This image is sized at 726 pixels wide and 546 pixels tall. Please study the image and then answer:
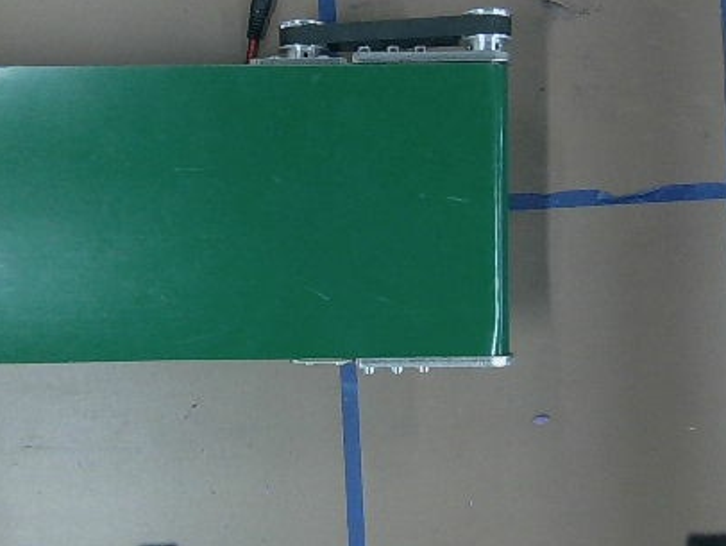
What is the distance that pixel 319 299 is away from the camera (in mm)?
421

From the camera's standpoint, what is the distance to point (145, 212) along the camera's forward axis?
1.374 feet

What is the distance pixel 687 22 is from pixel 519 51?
0.102 metres

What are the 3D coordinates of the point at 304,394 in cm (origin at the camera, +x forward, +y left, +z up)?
(49.9, 3.5, -7.3)

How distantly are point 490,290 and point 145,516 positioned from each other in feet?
0.832

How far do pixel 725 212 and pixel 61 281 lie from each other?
38.1cm

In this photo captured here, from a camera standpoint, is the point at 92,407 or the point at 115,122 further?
the point at 92,407

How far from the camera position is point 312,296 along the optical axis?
0.421 metres

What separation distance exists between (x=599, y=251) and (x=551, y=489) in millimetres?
148

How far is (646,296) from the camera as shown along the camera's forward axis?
499mm

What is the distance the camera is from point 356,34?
0.428 meters

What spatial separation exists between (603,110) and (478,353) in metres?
0.176

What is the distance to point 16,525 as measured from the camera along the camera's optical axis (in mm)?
504

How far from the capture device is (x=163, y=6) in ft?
1.575

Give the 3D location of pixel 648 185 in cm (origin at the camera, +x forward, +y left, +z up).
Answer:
(49.3, -17.1, 5.3)

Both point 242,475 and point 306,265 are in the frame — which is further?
point 242,475

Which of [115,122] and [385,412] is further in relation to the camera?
[385,412]

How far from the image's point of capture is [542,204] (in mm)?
493

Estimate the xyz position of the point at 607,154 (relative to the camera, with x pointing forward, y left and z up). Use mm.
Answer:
(491, -146, 71)

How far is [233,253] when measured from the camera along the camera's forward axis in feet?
1.378

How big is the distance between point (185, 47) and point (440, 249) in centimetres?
19.8
